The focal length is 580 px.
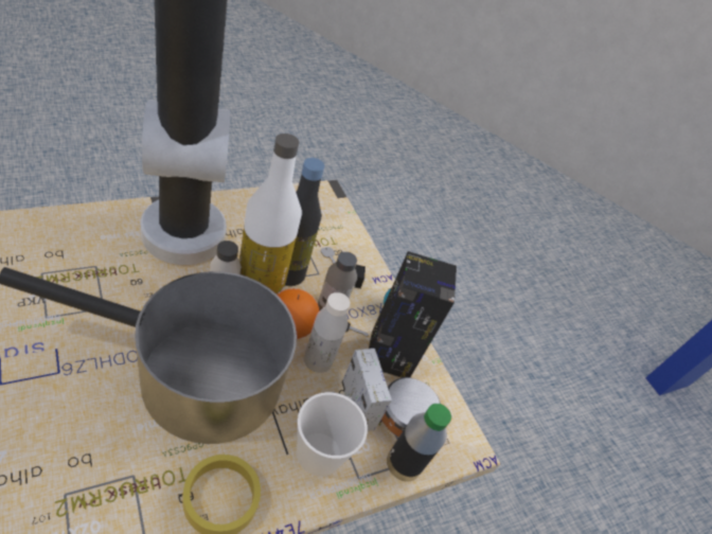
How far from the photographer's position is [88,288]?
850 millimetres

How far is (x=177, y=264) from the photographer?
91.7 cm

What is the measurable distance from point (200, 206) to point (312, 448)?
16.32 inches

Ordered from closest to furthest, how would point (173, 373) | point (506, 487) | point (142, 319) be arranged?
point (142, 319)
point (173, 373)
point (506, 487)

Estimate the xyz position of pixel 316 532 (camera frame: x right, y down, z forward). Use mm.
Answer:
(-50, 331, 719)

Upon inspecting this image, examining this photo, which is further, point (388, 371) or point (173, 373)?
point (388, 371)

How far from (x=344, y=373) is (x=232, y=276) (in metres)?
0.225

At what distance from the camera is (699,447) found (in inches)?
80.84

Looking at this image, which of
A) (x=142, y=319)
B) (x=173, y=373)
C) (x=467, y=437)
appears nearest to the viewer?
(x=142, y=319)

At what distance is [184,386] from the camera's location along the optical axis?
779mm

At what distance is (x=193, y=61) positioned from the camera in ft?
2.206

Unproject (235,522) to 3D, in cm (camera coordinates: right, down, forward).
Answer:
(-13.9, 29.5, 66.0)

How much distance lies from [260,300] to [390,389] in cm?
22.3

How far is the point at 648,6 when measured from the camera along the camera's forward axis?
2.476 m

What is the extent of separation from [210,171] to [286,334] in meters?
0.255

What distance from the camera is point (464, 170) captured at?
2.862 m

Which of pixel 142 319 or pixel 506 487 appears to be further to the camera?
pixel 506 487

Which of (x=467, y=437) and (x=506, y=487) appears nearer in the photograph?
(x=467, y=437)

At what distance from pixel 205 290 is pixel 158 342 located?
0.102m

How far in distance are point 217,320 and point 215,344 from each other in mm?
40

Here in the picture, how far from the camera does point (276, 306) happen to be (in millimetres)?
790

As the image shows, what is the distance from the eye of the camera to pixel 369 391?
75.1 centimetres

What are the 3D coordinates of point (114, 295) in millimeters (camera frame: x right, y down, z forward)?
(-364, 42, 854)
